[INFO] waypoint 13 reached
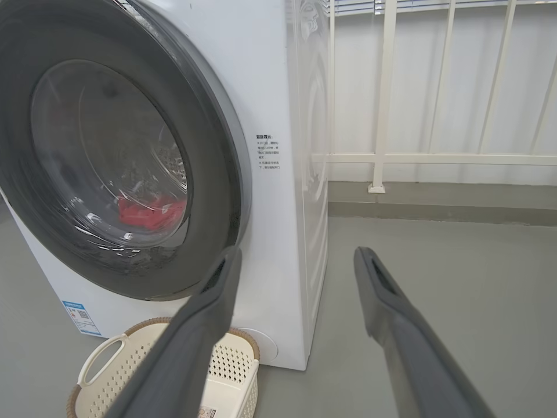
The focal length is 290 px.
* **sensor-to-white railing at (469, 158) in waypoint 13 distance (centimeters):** 120.1
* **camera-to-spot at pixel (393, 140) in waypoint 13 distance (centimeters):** 135.2
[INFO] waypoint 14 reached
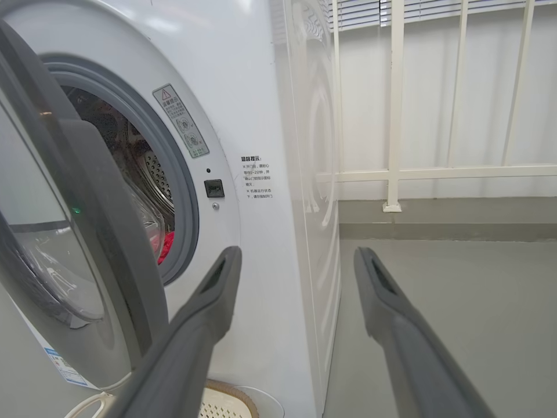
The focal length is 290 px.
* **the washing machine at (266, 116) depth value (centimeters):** 28.5
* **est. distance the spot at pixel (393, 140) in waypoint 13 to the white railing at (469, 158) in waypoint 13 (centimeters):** 33.4
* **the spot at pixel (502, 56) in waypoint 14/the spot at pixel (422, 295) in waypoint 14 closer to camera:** spot at pixel (422, 295) in waypoint 14
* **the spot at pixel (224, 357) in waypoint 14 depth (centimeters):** 44.1
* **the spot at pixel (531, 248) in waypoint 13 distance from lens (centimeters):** 94.6
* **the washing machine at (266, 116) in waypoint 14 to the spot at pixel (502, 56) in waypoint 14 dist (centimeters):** 122.0
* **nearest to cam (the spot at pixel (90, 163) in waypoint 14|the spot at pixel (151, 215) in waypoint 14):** spot at pixel (90, 163) in waypoint 14
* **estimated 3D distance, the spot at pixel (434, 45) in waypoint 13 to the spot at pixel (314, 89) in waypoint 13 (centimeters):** 97.9
